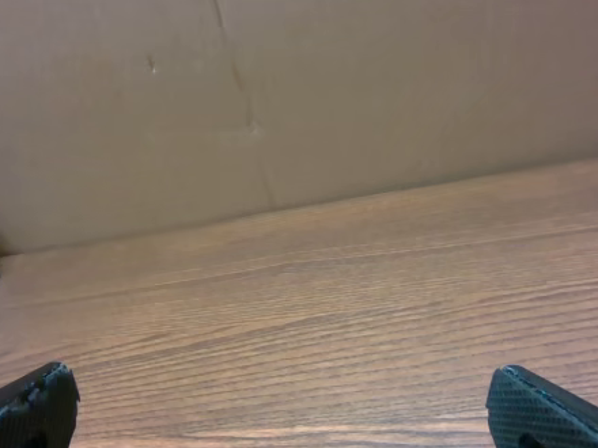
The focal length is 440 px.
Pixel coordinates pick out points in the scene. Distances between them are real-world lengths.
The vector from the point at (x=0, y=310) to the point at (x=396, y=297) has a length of 51 cm.
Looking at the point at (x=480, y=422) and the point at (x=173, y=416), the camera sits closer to the point at (x=480, y=422).
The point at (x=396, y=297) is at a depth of 41 cm.
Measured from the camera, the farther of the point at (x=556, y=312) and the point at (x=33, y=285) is the point at (x=33, y=285).
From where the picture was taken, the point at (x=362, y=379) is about 33 cm away.
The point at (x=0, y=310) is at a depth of 56 cm.
